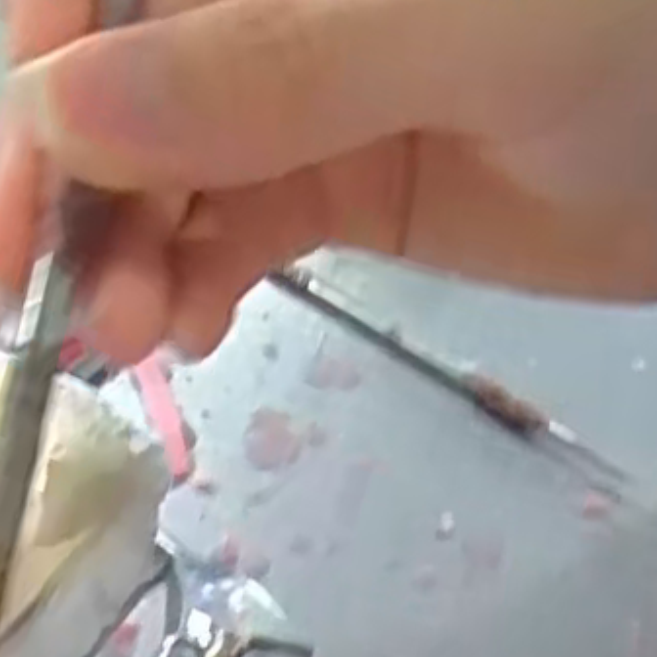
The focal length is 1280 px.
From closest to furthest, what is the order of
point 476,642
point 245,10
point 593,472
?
point 245,10
point 476,642
point 593,472

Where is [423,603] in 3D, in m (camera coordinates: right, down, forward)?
(0.021, 0.061, 0.283)

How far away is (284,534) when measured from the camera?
0.974ft

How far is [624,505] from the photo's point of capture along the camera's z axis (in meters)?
0.300

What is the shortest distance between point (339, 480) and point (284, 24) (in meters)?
0.177

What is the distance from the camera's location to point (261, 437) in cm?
31.7

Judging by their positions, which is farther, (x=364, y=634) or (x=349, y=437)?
(x=349, y=437)

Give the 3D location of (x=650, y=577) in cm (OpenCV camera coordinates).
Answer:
(7.1, 5.5, 28.6)

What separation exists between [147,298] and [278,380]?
0.182 metres

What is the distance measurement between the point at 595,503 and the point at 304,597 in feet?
0.236

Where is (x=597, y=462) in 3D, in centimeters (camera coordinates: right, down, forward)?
(6.4, 3.2, 30.7)

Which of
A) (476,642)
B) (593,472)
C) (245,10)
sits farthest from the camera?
(593,472)

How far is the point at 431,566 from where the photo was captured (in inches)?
11.36

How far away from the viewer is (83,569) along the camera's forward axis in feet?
0.742

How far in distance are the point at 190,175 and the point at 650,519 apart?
187mm

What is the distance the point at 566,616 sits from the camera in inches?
10.88

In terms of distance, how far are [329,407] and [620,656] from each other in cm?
9.5

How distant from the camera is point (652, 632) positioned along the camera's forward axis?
0.274m

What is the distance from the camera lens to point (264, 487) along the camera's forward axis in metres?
0.307

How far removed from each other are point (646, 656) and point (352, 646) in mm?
62

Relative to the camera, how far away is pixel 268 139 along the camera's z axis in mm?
147

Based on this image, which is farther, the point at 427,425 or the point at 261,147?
the point at 427,425
